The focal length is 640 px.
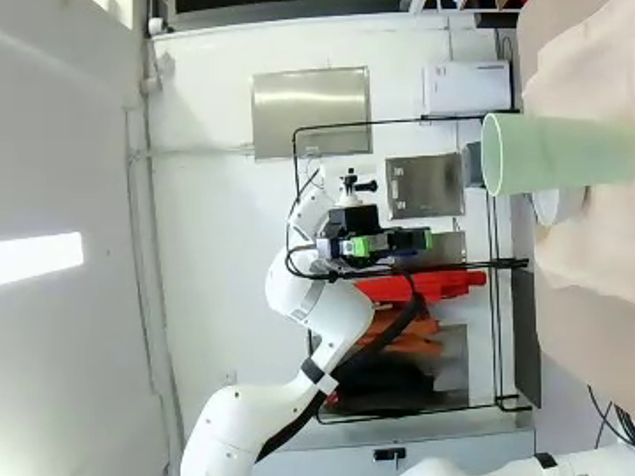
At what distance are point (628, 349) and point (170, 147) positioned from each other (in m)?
4.490

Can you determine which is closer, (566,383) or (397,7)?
(566,383)

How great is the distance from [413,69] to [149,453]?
3279 mm

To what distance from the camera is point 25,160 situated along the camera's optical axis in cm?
294.8

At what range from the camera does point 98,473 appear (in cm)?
324.7

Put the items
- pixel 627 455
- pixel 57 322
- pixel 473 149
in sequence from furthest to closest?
pixel 473 149 → pixel 57 322 → pixel 627 455

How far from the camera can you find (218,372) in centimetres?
485.1

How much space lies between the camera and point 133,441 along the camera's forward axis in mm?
3908

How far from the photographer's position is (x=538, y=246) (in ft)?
3.148

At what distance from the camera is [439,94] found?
409.1 cm

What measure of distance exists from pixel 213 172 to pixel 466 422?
2615 millimetres

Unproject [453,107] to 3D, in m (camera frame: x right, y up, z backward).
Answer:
(0.874, 0.874, -4.093)

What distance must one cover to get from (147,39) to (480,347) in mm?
3402

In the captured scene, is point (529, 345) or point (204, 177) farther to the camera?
point (204, 177)

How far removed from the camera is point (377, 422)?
4373mm

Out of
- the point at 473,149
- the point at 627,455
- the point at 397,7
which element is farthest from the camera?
the point at 397,7

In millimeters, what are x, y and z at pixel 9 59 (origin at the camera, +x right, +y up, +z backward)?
(-1509, 908, -2830)

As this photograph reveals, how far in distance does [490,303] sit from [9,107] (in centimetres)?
333.4

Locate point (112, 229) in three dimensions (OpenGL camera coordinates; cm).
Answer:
(-133.8, 8.3, -404.9)

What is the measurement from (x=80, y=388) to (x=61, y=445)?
0.429 meters

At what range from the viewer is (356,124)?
4609 mm

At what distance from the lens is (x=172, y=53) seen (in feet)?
15.640

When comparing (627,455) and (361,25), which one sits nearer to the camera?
(627,455)
